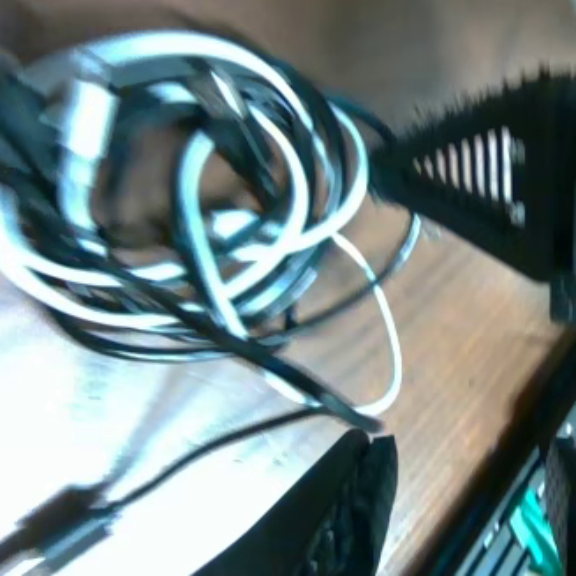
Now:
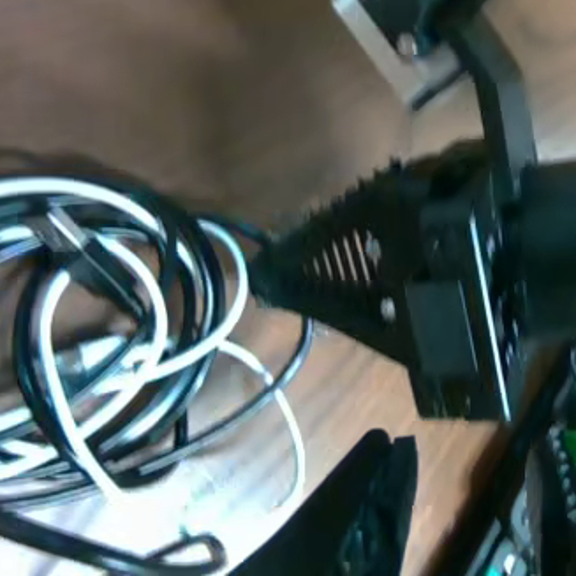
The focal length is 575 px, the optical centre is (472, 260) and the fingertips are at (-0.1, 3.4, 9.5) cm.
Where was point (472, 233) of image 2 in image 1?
out of view
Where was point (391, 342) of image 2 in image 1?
[511, 248]
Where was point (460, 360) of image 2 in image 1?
out of view
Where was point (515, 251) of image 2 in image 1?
out of view
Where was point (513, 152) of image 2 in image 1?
out of view
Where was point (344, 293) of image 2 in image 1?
[469, 194]
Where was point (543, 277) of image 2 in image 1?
out of view
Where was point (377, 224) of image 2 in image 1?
[523, 126]
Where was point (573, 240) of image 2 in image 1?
out of view
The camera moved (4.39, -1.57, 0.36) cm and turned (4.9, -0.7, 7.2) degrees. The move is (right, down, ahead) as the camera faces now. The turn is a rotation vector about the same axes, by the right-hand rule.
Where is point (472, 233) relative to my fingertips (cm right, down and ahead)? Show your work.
Match in image 1: out of view, so can't triangulate
Estimated depth ≈ 13.7 cm
Right of the camera = (x − centre x) × depth ÷ focal length = (472 − 472) × 13.7 ÷ 575 = 0.0 cm
Down from the camera = (y − centre y) × depth ÷ focal length = (233 − 260) × 13.7 ÷ 575 = -0.6 cm
Offset = (right, down, depth) − fingertips = (0.0, -0.6, 13.7) − (-0.1, 3.4, 9.5) = (0.1, -4.0, 4.2) cm
Between the fingers? no
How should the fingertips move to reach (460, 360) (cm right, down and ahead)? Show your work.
Match in image 1: out of view, so can't triangulate
Estimated depth ≈ 15.1 cm
Right of the camera = (x − centre x) × depth ÷ focal length = (460 − 472) × 15.1 ÷ 575 = -0.3 cm
Down from the camera = (y − centre y) × depth ÷ focal length = (360 − 260) × 15.1 ÷ 575 = 2.6 cm
Offset = (right, down, depth) − fingertips = (-0.3, 2.6, 15.1) − (-0.1, 3.4, 9.5) = (-0.2, -0.8, 5.6) cm
Between the fingers? no
